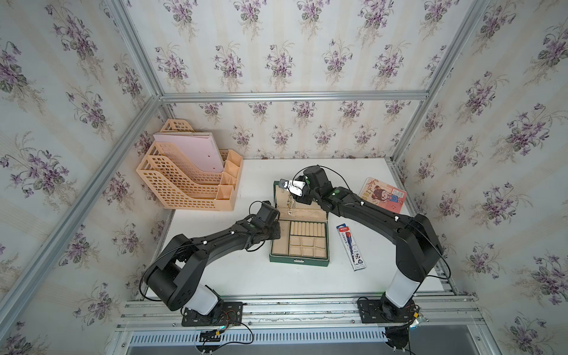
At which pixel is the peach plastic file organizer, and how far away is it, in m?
(167, 173), 0.953 m
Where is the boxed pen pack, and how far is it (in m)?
(357, 263), 0.850 m
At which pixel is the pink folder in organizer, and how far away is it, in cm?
(203, 155), 97.0 cm
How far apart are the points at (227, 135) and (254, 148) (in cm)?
16.3
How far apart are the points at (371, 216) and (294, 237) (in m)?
0.415
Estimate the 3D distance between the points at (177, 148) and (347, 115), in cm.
81.4
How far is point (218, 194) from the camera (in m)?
0.964
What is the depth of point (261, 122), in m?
1.108
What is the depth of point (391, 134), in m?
1.167
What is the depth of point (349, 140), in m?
1.194
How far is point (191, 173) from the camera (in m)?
1.062
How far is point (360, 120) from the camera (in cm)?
109.9
